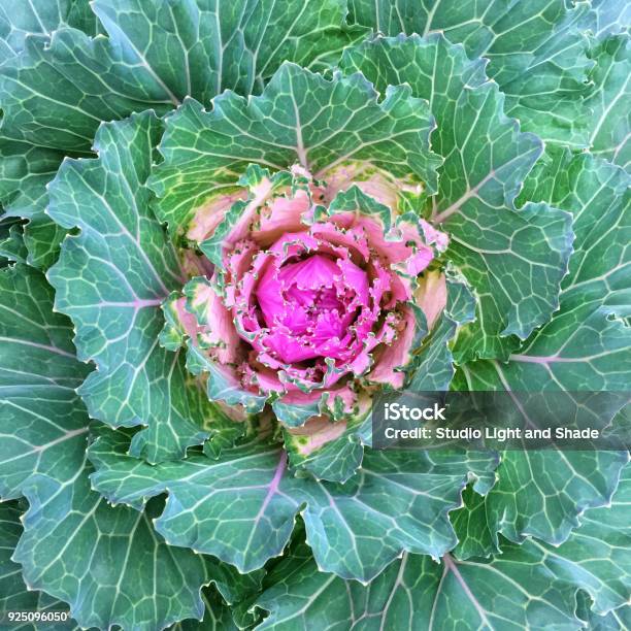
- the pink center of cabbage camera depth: 16.9 inches.
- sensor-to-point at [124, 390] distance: 16.0 inches.
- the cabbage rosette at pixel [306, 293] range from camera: 17.0 inches.
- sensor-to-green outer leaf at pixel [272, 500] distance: 15.8 inches.
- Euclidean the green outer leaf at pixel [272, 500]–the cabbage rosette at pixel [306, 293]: 3.5 inches.
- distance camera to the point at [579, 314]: 16.4 inches.
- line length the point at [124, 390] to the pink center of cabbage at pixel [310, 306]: 3.4 inches.
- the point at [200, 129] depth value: 16.0 inches.
